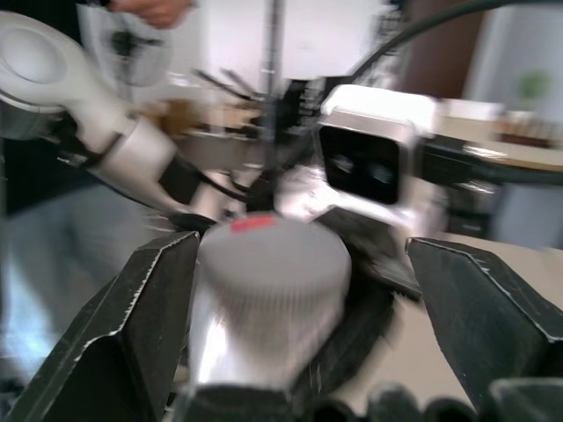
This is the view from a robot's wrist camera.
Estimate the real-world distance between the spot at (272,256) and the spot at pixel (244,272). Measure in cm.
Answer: 1.2 cm
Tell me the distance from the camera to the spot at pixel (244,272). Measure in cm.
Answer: 9.8 cm
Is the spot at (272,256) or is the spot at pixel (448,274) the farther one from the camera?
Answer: the spot at (272,256)
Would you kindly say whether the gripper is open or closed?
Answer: The gripper is open, with its two dark fingers spread apart.
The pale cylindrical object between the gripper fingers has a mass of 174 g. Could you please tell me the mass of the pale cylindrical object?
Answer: 174 g
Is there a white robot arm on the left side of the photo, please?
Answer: Yes, a white robot arm is visible on the left.
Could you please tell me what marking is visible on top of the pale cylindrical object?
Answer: There is a small red mark near the edge of its top.
